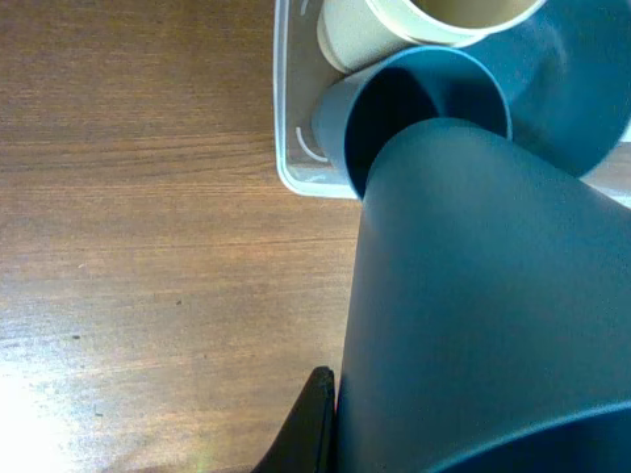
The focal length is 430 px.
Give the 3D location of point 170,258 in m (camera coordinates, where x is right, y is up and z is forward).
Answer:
(-0.126, -0.019, 0.380)

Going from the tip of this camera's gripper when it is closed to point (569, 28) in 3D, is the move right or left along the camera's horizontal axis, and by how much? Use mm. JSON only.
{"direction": "right", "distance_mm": 203}

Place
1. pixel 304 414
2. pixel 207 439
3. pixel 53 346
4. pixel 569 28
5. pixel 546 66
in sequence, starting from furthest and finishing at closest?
pixel 207 439 → pixel 53 346 → pixel 546 66 → pixel 569 28 → pixel 304 414

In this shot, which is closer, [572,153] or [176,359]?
[572,153]

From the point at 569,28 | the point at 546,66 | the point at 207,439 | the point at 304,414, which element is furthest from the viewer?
the point at 207,439

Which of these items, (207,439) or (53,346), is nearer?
(53,346)

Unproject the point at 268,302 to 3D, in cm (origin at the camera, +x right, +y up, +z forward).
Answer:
(-4.3, -6.2, 40.1)

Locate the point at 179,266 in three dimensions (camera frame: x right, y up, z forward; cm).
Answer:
(-11.9, -2.6, 38.3)

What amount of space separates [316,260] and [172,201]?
0.14m

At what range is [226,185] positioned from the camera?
37.4 cm

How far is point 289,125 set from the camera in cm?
36.7

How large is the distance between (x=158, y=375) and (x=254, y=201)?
0.601ft

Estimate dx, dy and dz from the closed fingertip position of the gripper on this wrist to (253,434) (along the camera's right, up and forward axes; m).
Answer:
(-0.067, -0.163, 0.332)

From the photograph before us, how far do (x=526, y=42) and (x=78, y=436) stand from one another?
1.749ft

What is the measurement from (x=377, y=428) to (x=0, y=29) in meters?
0.40

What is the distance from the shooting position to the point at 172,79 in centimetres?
35.1

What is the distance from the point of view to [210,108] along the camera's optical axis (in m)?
0.36

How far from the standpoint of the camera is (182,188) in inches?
14.55

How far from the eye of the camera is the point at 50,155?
35.1 centimetres

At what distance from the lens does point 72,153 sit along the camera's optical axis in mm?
353

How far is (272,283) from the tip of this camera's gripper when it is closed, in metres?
0.31

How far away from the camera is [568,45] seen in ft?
1.12

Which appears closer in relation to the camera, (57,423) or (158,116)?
(158,116)

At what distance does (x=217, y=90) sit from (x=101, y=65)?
88 millimetres

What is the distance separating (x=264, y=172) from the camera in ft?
1.23

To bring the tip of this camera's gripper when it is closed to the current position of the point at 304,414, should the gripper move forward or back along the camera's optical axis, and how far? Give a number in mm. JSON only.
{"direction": "back", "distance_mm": 24}

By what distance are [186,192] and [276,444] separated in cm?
33.2
